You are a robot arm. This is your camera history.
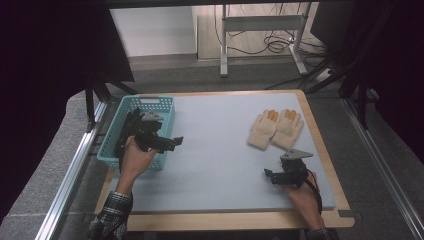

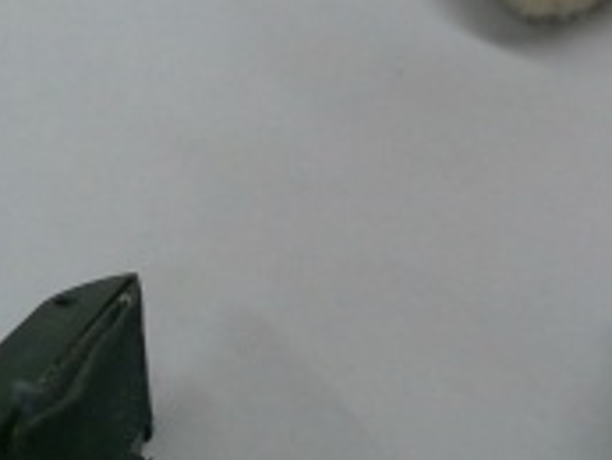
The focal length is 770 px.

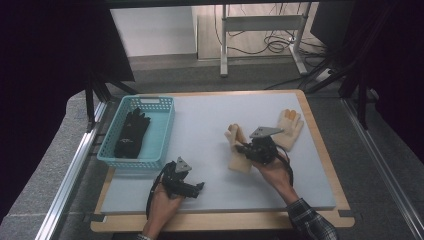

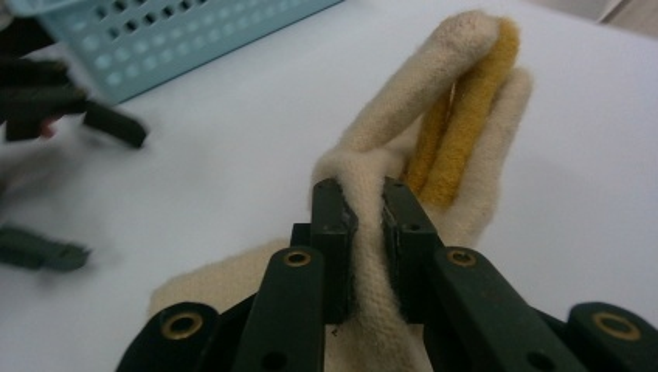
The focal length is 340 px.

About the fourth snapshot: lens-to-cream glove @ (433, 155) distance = 0.121 meters
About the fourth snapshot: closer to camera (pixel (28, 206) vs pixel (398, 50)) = pixel (28, 206)
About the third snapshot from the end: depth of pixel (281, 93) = 0.137 meters
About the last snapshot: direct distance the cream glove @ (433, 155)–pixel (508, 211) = 0.100 meters
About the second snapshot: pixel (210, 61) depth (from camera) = 0.142 meters
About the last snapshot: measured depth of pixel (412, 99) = 0.102 meters
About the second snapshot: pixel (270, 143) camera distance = 0.131 meters
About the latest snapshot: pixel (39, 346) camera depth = 0.167 meters
